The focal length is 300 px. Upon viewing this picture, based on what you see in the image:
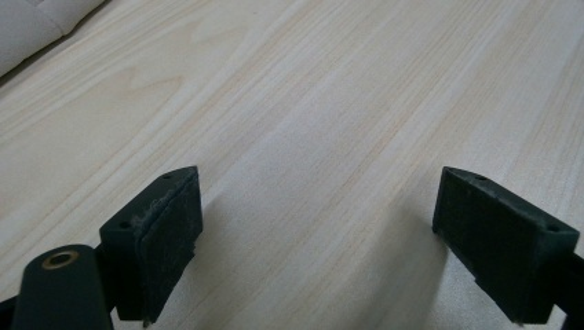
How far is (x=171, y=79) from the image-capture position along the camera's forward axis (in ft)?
0.43

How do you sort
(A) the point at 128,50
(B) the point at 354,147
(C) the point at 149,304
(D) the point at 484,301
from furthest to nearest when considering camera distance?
(A) the point at 128,50 > (B) the point at 354,147 > (D) the point at 484,301 > (C) the point at 149,304

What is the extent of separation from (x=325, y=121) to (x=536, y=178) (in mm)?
83

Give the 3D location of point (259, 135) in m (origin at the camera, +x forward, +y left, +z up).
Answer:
(0.119, 0.013, 0.012)

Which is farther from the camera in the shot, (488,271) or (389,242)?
(389,242)

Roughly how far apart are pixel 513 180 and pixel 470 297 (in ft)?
0.16

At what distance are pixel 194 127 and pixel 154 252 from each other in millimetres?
67

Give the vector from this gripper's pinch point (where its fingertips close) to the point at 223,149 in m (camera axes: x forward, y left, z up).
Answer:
(0.003, 0.036, 0.014)

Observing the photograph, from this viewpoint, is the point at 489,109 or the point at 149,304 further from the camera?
the point at 489,109

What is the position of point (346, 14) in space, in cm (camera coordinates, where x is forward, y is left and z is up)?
(15.1, -2.7, 7.7)

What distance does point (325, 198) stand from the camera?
10.8 cm

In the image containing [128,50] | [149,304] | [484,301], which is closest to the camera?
[149,304]

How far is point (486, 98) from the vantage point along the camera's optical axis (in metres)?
0.13

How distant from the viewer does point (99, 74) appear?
13.2cm

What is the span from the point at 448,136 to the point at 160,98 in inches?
4.74

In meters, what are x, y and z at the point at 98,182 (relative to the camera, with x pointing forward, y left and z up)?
(0.110, 0.072, -0.006)

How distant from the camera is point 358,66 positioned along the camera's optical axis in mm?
136

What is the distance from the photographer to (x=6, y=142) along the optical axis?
11.7 centimetres

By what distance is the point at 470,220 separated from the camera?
0.08 metres

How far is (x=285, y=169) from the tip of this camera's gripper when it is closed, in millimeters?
13

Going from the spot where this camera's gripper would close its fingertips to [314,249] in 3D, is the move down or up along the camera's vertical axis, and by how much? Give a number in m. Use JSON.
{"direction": "down", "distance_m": 0.021}

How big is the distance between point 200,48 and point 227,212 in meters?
0.08

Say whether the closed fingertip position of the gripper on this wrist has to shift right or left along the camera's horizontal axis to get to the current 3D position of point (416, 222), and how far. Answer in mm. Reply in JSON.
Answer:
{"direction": "right", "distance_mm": 34}

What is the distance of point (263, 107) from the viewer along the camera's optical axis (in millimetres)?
125

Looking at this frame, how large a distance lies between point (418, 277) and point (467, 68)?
9.9 centimetres

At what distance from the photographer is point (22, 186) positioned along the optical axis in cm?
10.9
